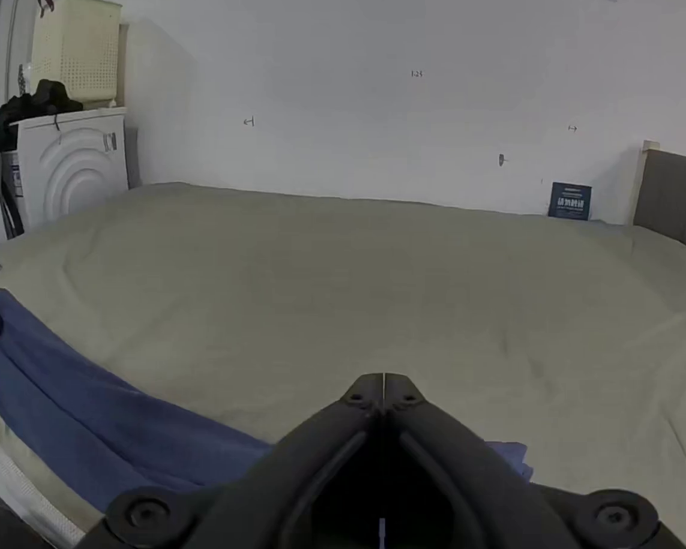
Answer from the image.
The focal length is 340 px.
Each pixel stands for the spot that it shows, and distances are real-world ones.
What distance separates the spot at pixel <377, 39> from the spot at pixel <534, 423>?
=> roughly 1.213 meters
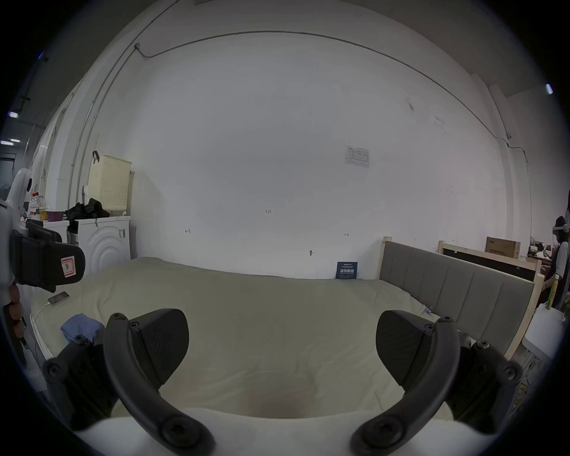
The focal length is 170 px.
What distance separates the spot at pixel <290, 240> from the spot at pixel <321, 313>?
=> roughly 0.628 meters
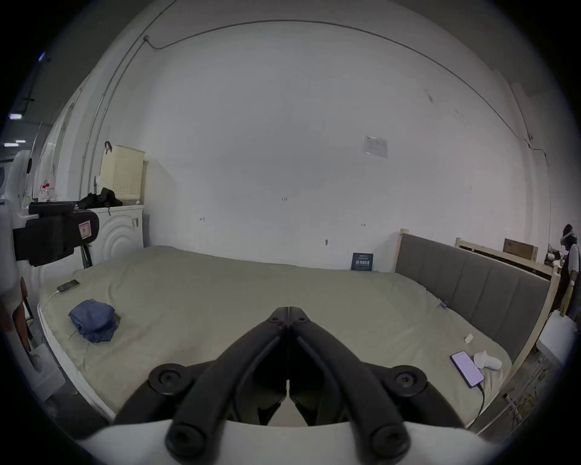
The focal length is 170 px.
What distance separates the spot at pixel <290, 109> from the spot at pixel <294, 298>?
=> roughly 1.316 meters
